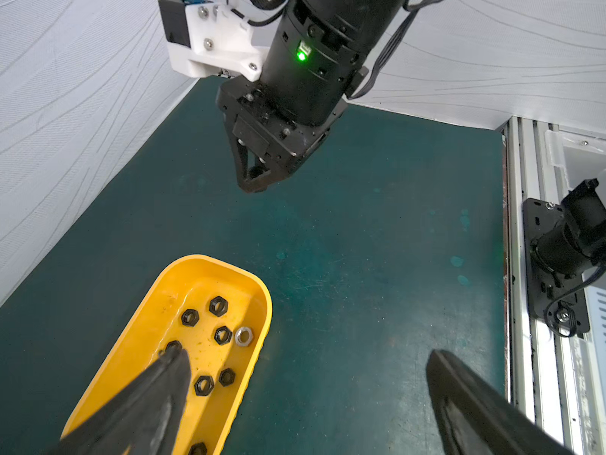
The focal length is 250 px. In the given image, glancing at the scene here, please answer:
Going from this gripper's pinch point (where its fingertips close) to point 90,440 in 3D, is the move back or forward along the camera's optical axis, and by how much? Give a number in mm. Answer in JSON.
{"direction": "back", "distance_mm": 39}

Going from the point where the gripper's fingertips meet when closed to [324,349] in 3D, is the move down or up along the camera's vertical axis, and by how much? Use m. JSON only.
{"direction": "down", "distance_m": 0.107}

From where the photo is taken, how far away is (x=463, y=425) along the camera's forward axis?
79 millimetres

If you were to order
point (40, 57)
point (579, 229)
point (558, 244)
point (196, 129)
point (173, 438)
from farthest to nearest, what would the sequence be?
point (196, 129), point (40, 57), point (558, 244), point (579, 229), point (173, 438)

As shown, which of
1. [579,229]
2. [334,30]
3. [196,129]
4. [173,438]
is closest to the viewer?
[173,438]

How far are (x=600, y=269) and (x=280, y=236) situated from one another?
0.43 meters

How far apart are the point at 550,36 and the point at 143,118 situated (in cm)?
76.5

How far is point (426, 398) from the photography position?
32.0cm

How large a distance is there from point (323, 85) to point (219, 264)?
0.26 m

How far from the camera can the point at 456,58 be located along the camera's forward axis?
1.546ft

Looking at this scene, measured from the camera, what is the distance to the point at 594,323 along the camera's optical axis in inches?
13.44

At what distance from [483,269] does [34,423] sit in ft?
2.09

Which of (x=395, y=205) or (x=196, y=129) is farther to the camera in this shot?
(x=196, y=129)

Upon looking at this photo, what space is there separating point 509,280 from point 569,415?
156 mm

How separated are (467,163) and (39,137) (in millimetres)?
723

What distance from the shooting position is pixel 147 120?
0.56 meters

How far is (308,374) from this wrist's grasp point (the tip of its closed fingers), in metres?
0.28

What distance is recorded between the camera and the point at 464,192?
1.468ft

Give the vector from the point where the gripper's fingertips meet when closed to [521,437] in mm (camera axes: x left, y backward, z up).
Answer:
(-49, 37, 2)

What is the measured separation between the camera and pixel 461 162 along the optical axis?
47.7 cm

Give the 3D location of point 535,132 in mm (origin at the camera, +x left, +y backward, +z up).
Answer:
(-477, -507, 183)

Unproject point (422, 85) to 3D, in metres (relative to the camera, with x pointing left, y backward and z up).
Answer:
(-0.258, -0.534, 0.285)

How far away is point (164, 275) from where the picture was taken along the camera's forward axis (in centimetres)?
34.4

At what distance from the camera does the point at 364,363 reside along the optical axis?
0.34 metres

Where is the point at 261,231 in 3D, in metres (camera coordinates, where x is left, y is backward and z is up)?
(0.070, -0.436, -0.005)

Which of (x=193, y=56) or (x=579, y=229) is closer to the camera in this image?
(x=193, y=56)
